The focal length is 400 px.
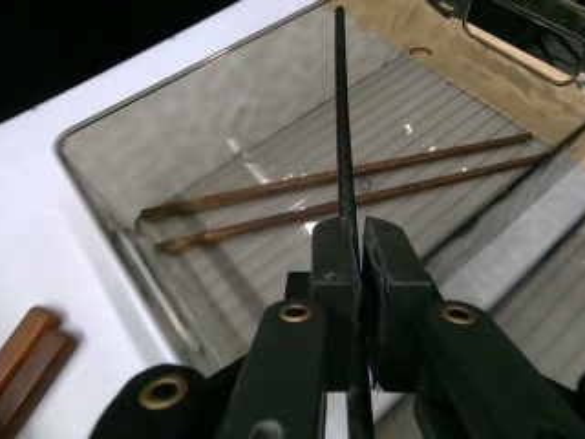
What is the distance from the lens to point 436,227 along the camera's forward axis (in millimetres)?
224

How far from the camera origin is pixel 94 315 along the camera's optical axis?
0.23 m

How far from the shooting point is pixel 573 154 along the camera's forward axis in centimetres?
19.8

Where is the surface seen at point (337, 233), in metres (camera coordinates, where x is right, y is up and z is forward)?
(0.011, -0.003, 0.096)

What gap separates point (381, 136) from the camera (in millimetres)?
265

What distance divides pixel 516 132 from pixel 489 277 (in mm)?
109

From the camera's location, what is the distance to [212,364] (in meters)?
0.20

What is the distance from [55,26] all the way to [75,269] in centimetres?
22.1

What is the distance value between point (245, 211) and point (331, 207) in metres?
0.05

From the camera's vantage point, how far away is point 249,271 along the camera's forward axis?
0.23 m

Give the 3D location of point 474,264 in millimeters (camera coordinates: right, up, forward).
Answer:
(100, -25, 212)

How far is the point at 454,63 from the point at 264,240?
19.4 cm

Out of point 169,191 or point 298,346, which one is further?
point 169,191

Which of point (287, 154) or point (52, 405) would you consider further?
point (287, 154)

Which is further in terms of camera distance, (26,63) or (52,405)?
(26,63)

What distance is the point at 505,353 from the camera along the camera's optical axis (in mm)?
58

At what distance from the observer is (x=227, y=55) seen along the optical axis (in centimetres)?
21.5
